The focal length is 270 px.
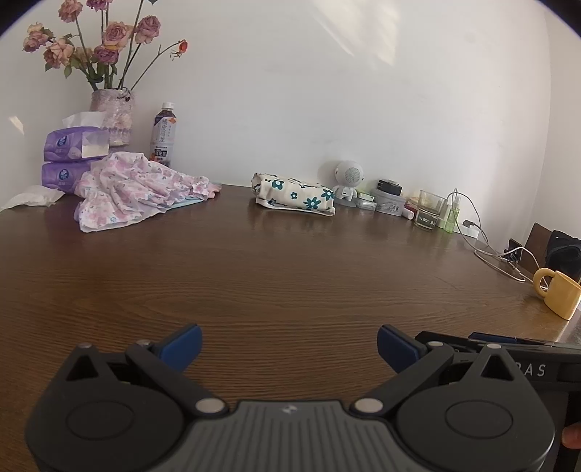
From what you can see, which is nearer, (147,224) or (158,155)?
(147,224)

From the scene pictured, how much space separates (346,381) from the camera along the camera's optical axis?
0.559ft

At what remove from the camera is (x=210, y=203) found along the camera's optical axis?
0.507m

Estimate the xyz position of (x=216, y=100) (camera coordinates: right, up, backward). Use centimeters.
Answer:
(-19.9, 43.9, -61.4)

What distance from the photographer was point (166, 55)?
453 mm

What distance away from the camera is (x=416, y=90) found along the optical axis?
2.331 feet

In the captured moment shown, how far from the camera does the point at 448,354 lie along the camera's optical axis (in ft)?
0.267

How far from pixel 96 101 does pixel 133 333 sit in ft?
2.054

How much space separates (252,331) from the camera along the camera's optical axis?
0.660 feet

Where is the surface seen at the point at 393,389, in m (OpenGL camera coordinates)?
(0.029, -0.035, -0.066)

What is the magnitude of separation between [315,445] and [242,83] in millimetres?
782

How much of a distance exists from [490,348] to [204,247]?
30.6 cm

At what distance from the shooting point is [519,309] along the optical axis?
340mm

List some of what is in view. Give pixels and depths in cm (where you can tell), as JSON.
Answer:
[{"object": "yellow mug", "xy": [557, 294]}, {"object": "brown wooden table", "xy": [291, 276], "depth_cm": 29.5}, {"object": "glass", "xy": [430, 214]}, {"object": "drink bottle", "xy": [163, 134], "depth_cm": 56.8}, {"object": "crumpled pink floral garment", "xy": [131, 191], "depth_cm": 36.6}]

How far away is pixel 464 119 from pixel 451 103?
9.4 cm

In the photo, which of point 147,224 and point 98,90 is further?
point 98,90

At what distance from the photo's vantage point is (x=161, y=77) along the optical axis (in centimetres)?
53.9

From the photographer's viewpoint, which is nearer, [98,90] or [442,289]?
[442,289]
